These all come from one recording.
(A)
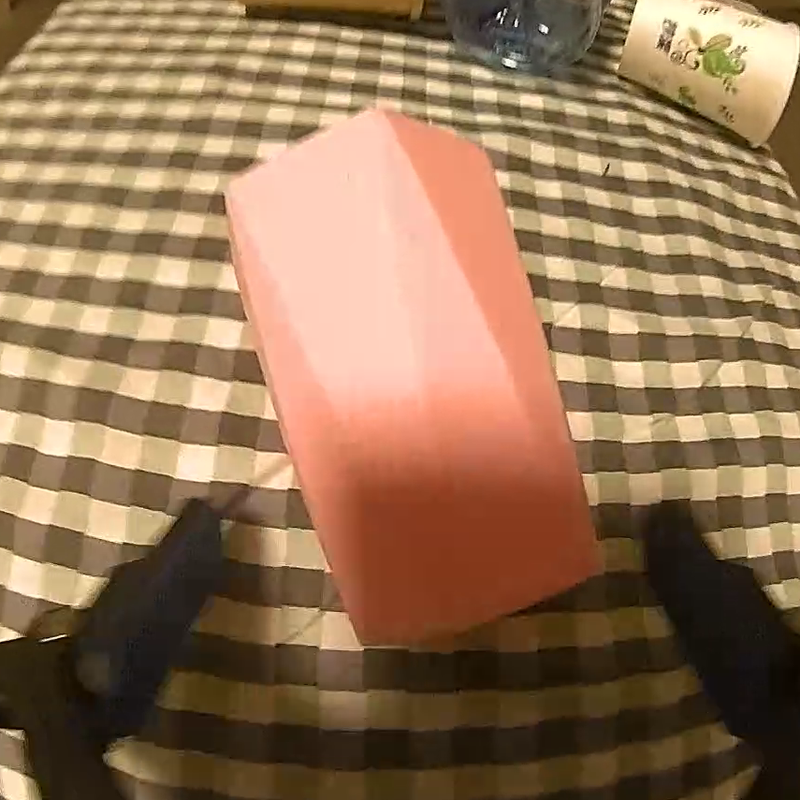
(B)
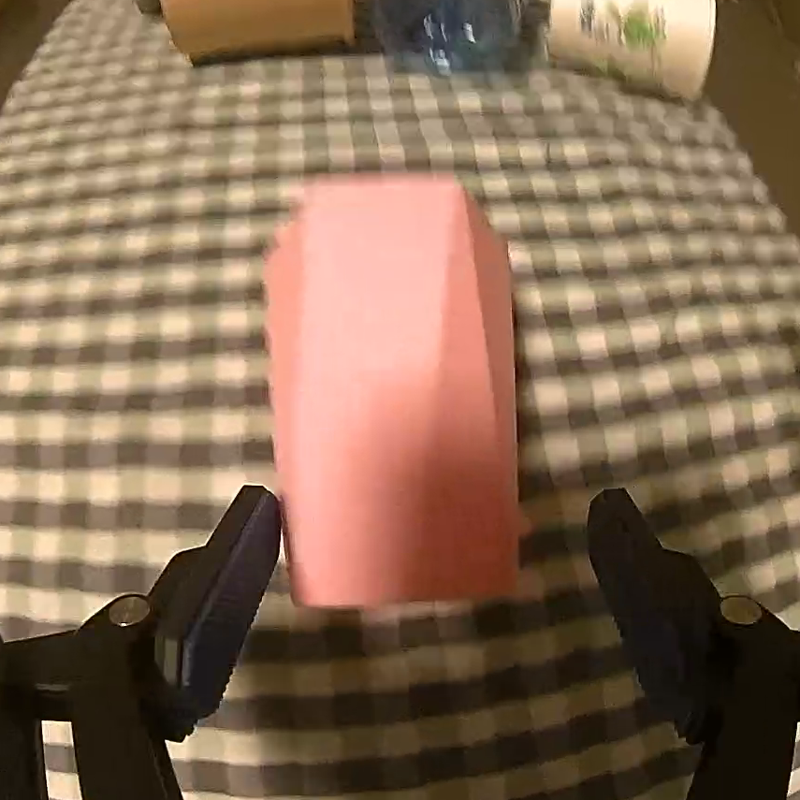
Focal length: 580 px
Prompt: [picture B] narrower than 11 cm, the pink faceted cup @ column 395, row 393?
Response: yes

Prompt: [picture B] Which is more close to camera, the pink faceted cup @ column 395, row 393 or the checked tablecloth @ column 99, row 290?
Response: the pink faceted cup

